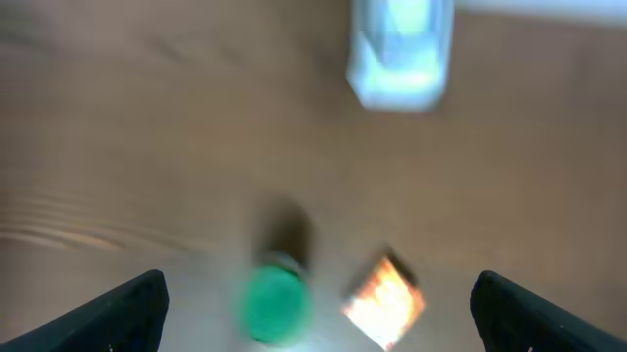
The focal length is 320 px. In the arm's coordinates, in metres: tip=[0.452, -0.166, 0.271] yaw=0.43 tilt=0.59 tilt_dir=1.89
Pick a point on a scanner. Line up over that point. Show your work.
Scanner: pixel (401, 53)
Where the gripper would land: (296, 236)
Error right in the image ≈ 0.105 m
Error up in the image ≈ 0.193 m
Image right, in the arm's axes = (cos(yaw), sin(yaw)) = (cos(0.43), sin(0.43)) = (0.909, 0.417)
Image up, in the arm's axes = (-sin(yaw), cos(yaw)) = (-0.417, 0.909)
Move = error right × image right + error up × image up = 0.105 × (0.909, 0.417) + 0.193 × (-0.417, 0.909) = (0.015, 0.219) m
Goal = tip + move = (0.452, -0.166) + (0.015, 0.219) = (0.467, 0.053) m
Distance to move = √(0.015² + 0.219²) = 0.220 m
Lined up to begin with (within 0.02 m)? 0.220 ≥ 0.02, so no
